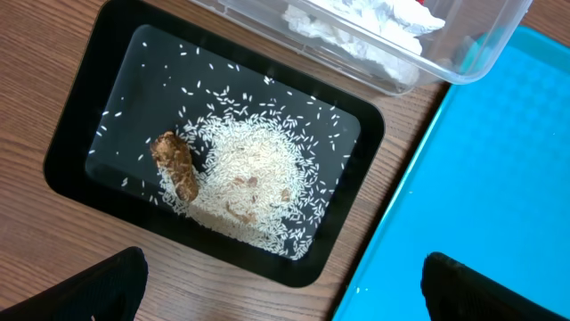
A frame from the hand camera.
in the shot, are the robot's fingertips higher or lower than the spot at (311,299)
The robot's fingertips are higher in the shot.

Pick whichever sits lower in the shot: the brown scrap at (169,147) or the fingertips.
In the shot, the fingertips appear lower than the brown scrap at (169,147).

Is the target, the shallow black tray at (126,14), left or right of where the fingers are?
Left, that's it.

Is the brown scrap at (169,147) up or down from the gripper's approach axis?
Go down.

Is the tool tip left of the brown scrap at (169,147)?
no

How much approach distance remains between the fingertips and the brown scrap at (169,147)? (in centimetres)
17.7cm forward.

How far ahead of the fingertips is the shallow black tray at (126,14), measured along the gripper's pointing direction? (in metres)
Roughly 0.221m ahead of the tips.

